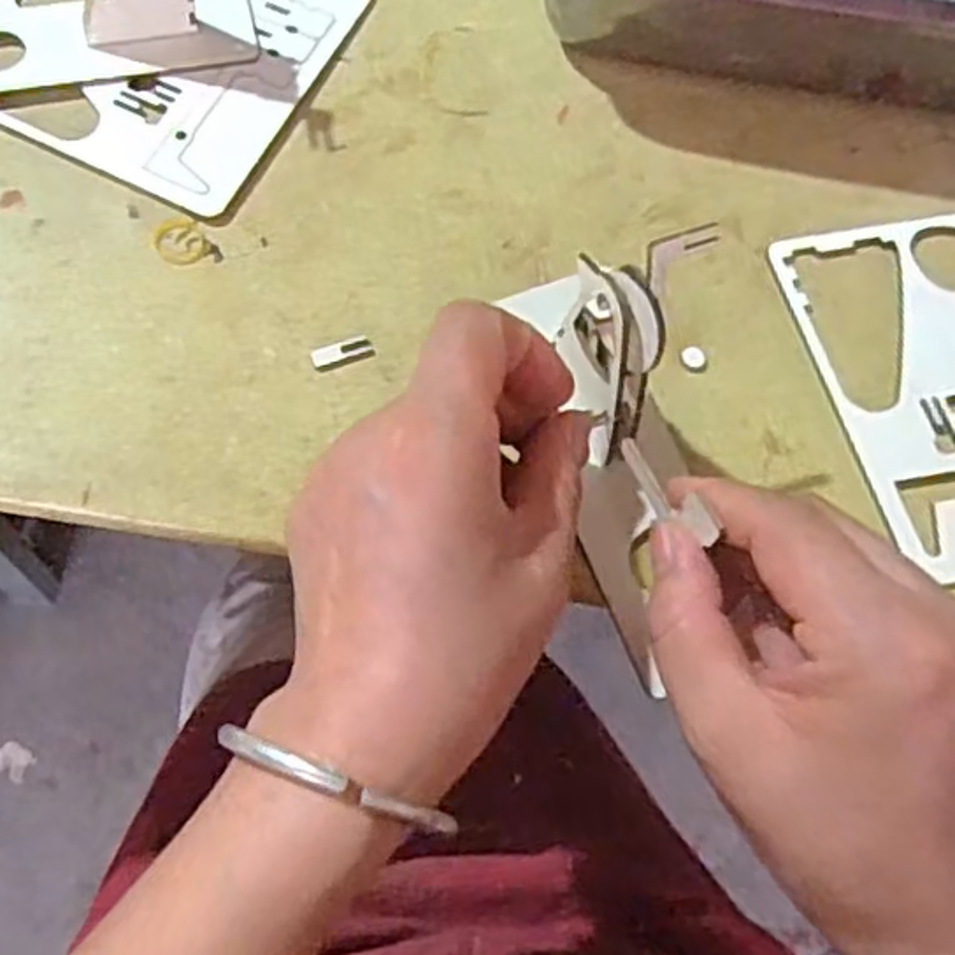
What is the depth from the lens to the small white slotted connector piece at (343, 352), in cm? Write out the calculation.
Edge pixels: (311, 364), (373, 344)
Actual size across the line of sight ≈ 2.4 cm
Size in pixels = sqrt((373 - 311)^2 + (364 - 344)^2) = 65 px
Focal length ≈ 1010 px
Distance from the camera = focal length * actual size / size in pixels = 1010 * 2.4 / 65 = 37.3 cm
